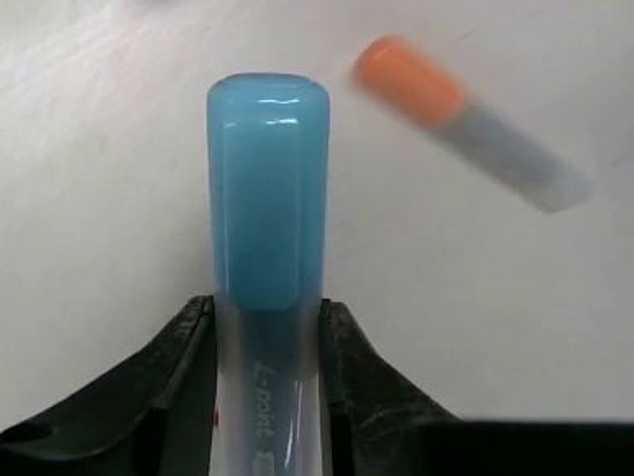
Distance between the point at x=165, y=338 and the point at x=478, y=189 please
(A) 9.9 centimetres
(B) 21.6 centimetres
(B) 21.6 centimetres
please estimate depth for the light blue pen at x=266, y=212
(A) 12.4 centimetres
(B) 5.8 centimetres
(A) 12.4 centimetres
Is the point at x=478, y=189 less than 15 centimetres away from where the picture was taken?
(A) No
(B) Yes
(A) No
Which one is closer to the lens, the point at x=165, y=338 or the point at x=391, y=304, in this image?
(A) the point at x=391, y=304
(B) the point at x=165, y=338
(B) the point at x=165, y=338
